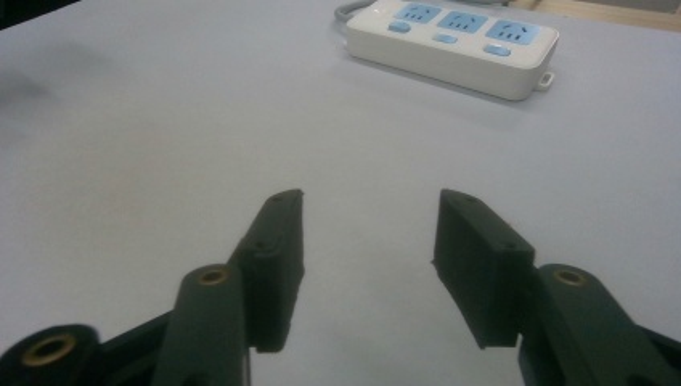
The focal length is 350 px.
Give me the range from the camera to the strip seen at (450,42).
[A] 17.0 cm [B] 27.4 cm

[B] 27.4 cm

So how far away from us is pixel (163,68) in this picture?
[A] 56.8 cm [B] 21.4 cm [C] 92.6 cm [D] 34.9 cm

[D] 34.9 cm

Find the distance between pixel (257,328) and the camera.
[A] 14.2 cm [B] 7.4 cm

[B] 7.4 cm

Quick one: pixel (375,283) or pixel (135,346), which is farther out from the camera?
[A] pixel (375,283) [B] pixel (135,346)

[A] pixel (375,283)

Checking: how far is pixel (506,166) from my camera right now?
[A] 11.0 cm [B] 22.4 cm

[B] 22.4 cm

What is the Euclidean distance between pixel (257,328) and pixel (299,97)?
[A] 24.7 cm [B] 37.4 cm

[A] 24.7 cm

Please give distance of pixel (163,68) from the strip seen at (450,42).
[A] 27.5 cm [B] 14.7 cm

[A] 27.5 cm

